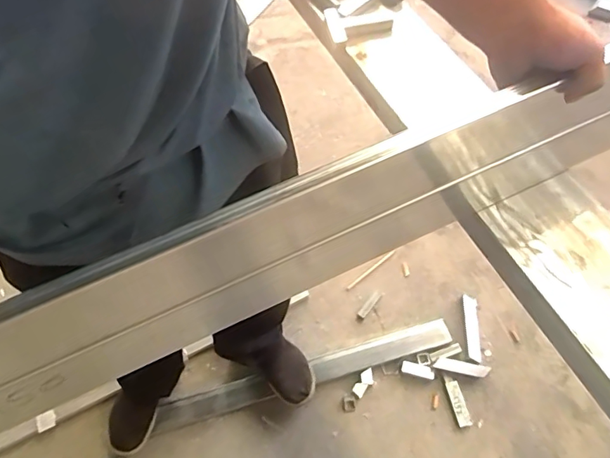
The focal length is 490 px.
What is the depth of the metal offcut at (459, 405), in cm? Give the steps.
Endpoints: (447, 376), (466, 427)
Real span ~ 12.8 cm
Span in the image = sqrt((466 - 447)**2 + (427 - 376)**2) = 54 px
Depth = focal length * real span / span in the image = 490 * 12.8 / 54 = 116.1 cm
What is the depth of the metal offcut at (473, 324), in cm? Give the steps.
Endpoints: (469, 295), (475, 362)
Real span ~ 16.8 cm
Span in the image = sqrt((475 - 469)**2 + (362 - 295)**2) = 67 px
Depth = focal length * real span / span in the image = 490 * 16.8 / 67 = 122.9 cm
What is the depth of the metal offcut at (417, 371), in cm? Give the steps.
Endpoints: (401, 366), (434, 374)
Real span ~ 8.3 cm
Span in the image = sqrt((434 - 401)**2 + (374 - 366)**2) = 34 px
Depth = focal length * real span / span in the image = 490 * 8.3 / 34 = 119.6 cm
